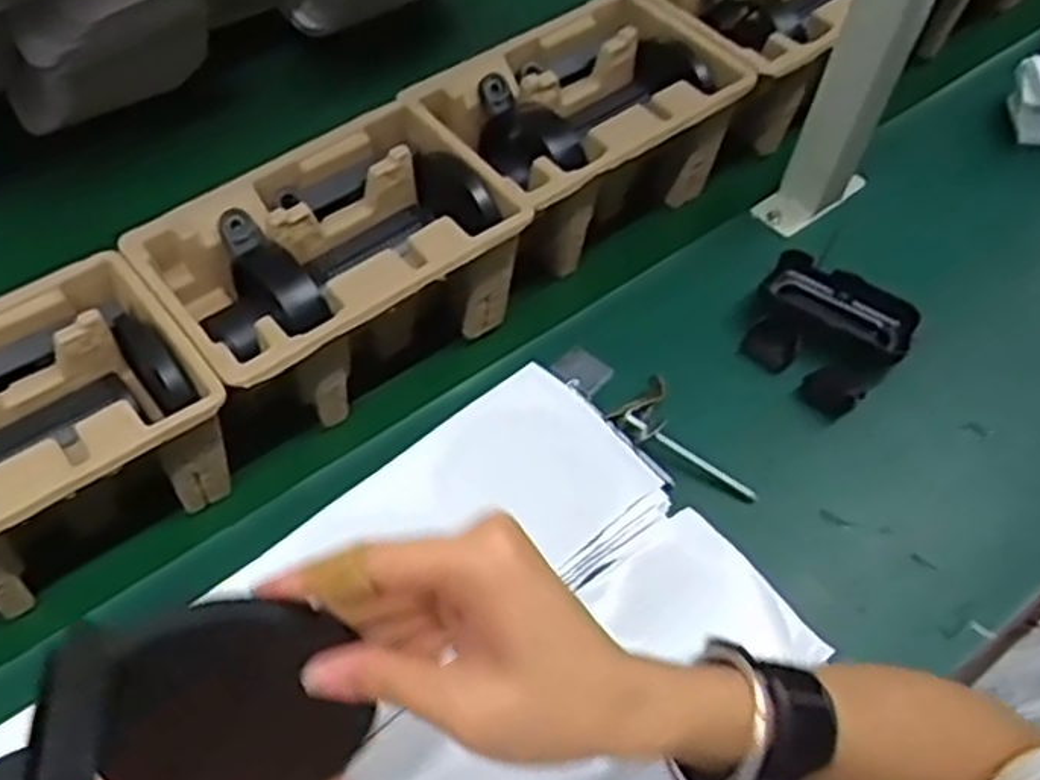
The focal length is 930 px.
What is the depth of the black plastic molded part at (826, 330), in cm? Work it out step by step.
Edge pixels: (756, 288), (886, 374)
Physical size ≈ 11.2 cm
Size in pixels = √((886 − 756)² + (374 − 288)²) = 156 px
Depth = focal length × physical size ÷ size in pixels = 930 × 11.2 ÷ 156 = 66.8 cm
